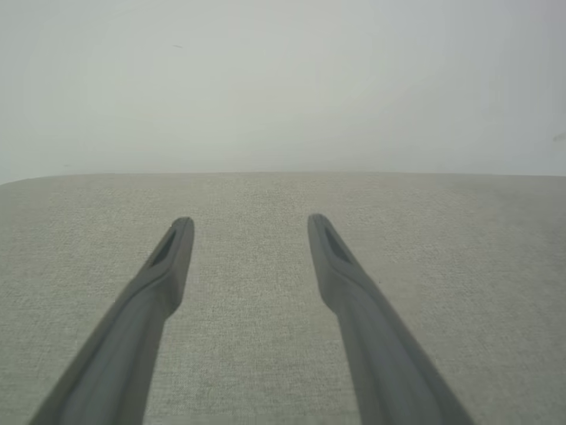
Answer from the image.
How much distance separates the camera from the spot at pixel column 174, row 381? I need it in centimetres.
17.7 centimetres.

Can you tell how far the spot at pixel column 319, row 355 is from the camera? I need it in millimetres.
199 millimetres.

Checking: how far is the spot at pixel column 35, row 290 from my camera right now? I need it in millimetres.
222 millimetres.

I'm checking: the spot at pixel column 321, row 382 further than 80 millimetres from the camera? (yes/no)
Yes.

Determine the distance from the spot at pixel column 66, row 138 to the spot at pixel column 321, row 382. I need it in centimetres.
64.5 centimetres.

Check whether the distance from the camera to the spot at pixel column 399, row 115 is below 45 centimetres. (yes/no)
No.

